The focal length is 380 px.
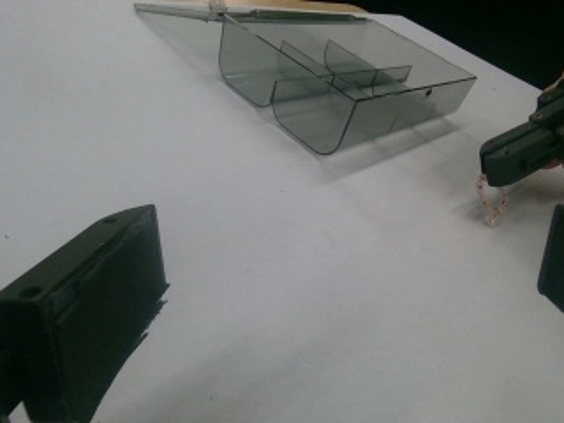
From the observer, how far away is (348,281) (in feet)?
0.569

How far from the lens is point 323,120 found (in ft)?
0.755

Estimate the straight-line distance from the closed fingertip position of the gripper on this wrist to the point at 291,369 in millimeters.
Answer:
61

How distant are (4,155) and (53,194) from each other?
0.034 meters

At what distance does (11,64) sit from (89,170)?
11.3 centimetres

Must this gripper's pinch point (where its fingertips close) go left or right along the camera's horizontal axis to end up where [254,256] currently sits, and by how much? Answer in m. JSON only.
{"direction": "left", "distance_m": 0.030}

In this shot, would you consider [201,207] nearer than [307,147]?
Yes

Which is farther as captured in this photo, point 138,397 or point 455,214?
point 455,214

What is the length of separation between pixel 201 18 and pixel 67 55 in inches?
6.44

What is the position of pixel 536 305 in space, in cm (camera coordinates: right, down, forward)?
(13.4, 5.0, 19.1)

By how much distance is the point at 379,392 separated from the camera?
0.136m

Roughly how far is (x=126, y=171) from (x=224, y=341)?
103 millimetres

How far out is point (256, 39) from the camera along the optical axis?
0.807ft

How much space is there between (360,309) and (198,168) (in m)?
0.112

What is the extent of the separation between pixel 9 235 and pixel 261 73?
0.169 meters

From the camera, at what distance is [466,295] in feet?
0.604

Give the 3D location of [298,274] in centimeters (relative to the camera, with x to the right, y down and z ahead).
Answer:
(0.8, 2.8, 17.0)

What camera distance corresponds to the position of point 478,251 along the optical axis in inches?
8.42

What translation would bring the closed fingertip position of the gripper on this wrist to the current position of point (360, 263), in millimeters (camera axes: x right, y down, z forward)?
(20, 23, 73)

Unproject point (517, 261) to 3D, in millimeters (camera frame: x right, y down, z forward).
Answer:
(139, 30, 215)

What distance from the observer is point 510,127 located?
1.281 ft

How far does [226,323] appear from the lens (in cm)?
14.3

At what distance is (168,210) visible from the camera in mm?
181

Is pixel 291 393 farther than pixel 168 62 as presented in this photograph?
No

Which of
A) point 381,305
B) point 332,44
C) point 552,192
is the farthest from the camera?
point 332,44

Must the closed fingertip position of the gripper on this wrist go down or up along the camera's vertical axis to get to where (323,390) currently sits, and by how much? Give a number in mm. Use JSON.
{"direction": "down", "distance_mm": 60}

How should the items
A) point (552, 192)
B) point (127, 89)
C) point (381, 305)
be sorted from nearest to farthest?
point (381, 305)
point (127, 89)
point (552, 192)
